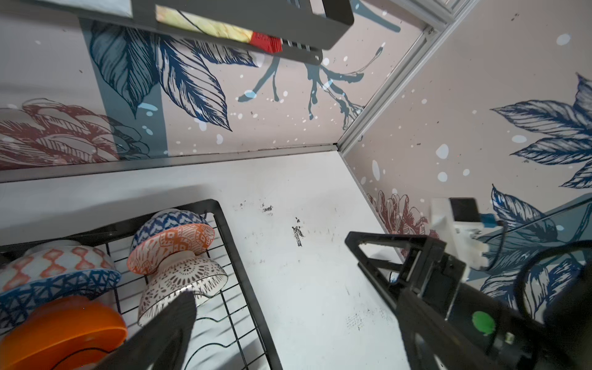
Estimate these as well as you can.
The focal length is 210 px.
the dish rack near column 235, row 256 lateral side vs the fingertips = left
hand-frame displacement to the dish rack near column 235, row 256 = 9.7 cm left, 17.7 cm down, 20.1 cm forward
